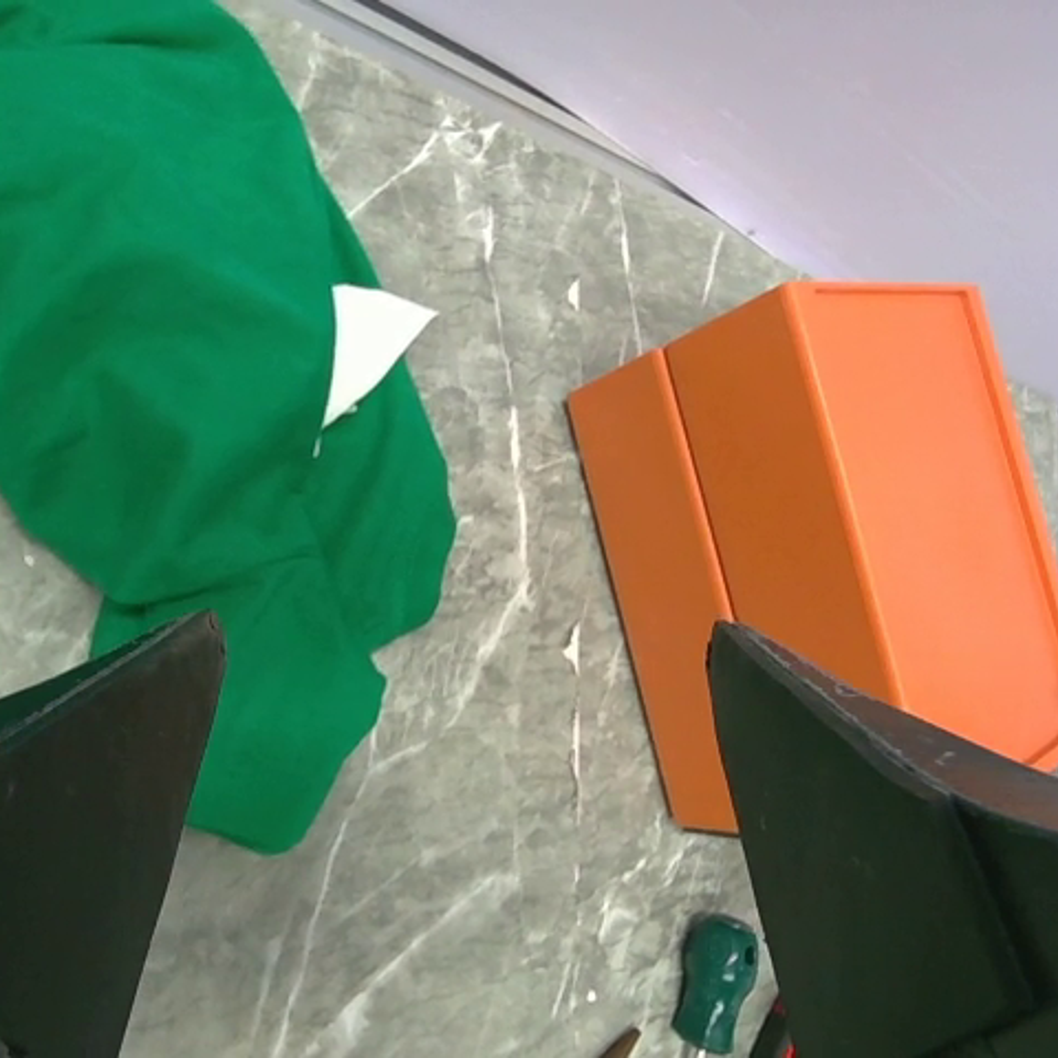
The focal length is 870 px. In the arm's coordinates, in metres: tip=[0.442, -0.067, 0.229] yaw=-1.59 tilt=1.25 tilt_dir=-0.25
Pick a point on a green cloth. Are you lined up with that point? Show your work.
Green cloth: at (82, 331)
Where the gripper would land if it went straight down: (156, 718)
Offset right in the picture ≈ -0.051 m
Offset up in the picture ≈ 0.119 m
Picture right, in the arm's axes = (cos(yaw), sin(yaw)) = (cos(-1.59), sin(-1.59)) = (-0.019, -1.000)
Picture up, in the arm's axes = (-sin(yaw), cos(yaw)) = (1.000, -0.019)
Move = offset right · picture right + offset up · picture up = -0.051 · (-0.019, -1.000) + 0.119 · (1.000, -0.019) = (0.120, 0.049) m
Target = tip + move = (0.442, -0.067) + (0.120, 0.049) = (0.562, -0.018) m
Length of the move = √(0.120² + 0.049²) = 0.130 m
Lined up (within 0.02 m)? 0.130 ≥ 0.02, so no
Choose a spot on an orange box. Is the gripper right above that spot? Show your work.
Orange box: at (854, 508)
Where the gripper would land if it went straight down: (156, 718)
Offset right in the picture ≈ 0.216 m
Offset up in the picture ≈ 0.084 m
Picture right, in the arm's axes = (cos(yaw), sin(yaw)) = (cos(-1.59), sin(-1.59)) = (-0.019, -1.000)
Picture up, in the arm's axes = (-sin(yaw), cos(yaw)) = (1.000, -0.019)
Move = offset right · picture right + offset up · picture up = 0.216 · (-0.019, -1.000) + 0.084 · (1.000, -0.019) = (0.080, -0.218) m
Target = tip + move = (0.442, -0.067) + (0.080, -0.218) = (0.522, -0.285) m
Length of the move = √(0.080² + (-0.218)²) = 0.232 m
Lined up (within 0.02 m)? 0.232 ≥ 0.02, so no
